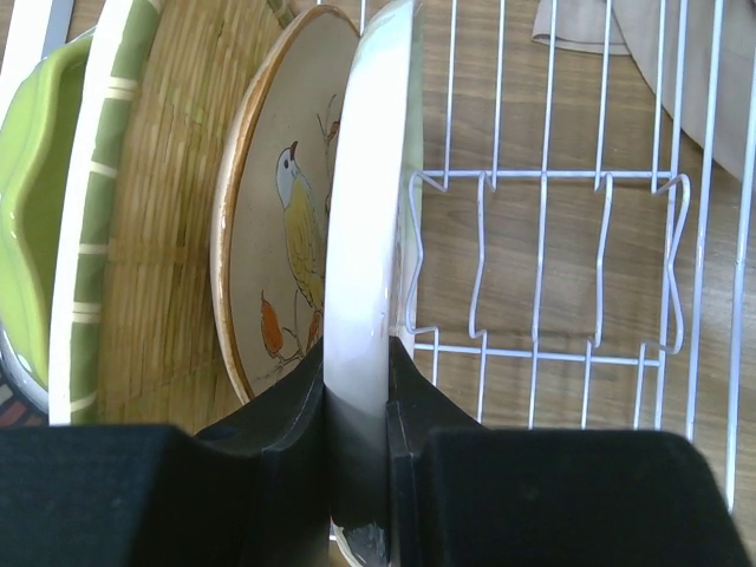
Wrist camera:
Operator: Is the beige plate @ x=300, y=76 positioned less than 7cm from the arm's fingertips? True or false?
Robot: False.
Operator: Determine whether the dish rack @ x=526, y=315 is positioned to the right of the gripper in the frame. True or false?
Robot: True.
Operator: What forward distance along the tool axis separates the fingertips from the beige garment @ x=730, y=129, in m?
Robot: 0.147m ahead.
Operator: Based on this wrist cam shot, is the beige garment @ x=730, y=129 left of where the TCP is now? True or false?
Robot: False.
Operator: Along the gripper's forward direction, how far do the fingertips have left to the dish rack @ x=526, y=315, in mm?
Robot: The dish rack @ x=526, y=315: 100mm.
